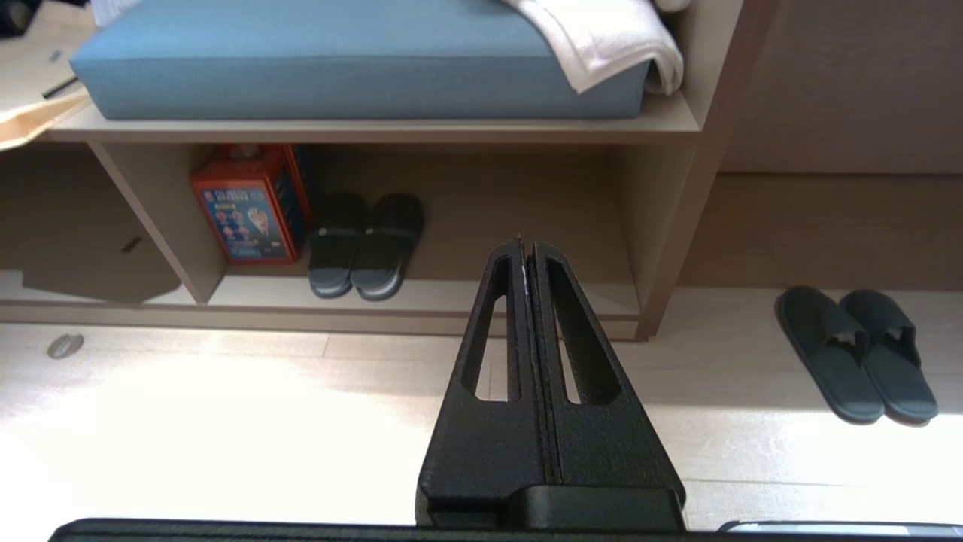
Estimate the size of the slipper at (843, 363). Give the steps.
True size: about 26.0 cm
Opposite edges: (797, 287), (877, 418)
Size in pixels = sqrt((877 - 797)^2 + (418 - 287)^2) = 153 px
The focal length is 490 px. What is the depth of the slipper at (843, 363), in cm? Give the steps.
Depth = focal length * true size / size in pixels = 490 * 26.0 / 153 = 83.3 cm
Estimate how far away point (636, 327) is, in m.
0.868
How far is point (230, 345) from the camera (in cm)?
90.7
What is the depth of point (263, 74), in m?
0.596
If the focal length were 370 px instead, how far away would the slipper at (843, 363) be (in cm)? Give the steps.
Depth = focal length * true size / size in pixels = 370 * 26.0 / 153 = 62.9 cm
